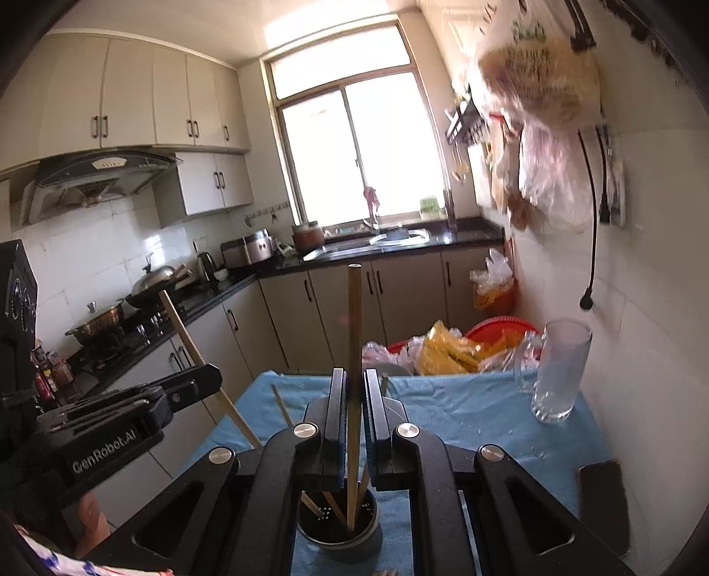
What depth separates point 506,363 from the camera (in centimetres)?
70.5

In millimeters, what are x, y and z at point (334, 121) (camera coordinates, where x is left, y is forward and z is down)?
(113, 1689, -1380)

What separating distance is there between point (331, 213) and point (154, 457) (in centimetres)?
193.1

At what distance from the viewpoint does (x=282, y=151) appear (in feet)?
5.956

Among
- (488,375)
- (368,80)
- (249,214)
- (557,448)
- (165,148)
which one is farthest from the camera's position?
(249,214)

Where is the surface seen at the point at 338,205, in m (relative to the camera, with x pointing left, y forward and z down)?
(0.085, 1.970, -0.762)

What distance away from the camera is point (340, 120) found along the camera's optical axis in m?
1.678

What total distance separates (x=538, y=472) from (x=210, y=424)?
132.0 centimetres

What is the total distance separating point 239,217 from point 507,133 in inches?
81.41

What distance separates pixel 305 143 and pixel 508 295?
5.805 ft

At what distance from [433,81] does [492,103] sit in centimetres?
150.8

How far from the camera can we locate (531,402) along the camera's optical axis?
1.194 feet

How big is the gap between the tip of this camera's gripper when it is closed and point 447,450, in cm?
6.7

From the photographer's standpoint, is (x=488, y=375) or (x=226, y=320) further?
(x=226, y=320)

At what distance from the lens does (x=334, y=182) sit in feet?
6.224

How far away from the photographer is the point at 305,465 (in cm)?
7.1

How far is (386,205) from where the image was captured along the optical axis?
1866 millimetres

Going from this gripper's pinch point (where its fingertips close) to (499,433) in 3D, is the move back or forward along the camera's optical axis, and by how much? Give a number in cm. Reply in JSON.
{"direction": "forward", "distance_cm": 20.9}

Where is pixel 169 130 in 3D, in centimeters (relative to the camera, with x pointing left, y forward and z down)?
(101.5, 103.2, -98.4)

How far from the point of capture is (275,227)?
6.678 ft

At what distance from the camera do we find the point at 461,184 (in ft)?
4.949

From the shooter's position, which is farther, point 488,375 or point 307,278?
point 307,278

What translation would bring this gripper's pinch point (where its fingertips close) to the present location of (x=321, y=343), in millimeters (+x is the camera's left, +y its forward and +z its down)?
(181, 1577, 197)

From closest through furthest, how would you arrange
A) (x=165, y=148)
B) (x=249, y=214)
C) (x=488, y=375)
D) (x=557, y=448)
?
(x=557, y=448)
(x=488, y=375)
(x=165, y=148)
(x=249, y=214)

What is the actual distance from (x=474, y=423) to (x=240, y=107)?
242.2cm

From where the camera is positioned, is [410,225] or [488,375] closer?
[488,375]

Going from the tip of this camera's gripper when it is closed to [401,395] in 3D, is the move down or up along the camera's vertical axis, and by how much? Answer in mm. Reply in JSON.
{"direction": "down", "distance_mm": 130}
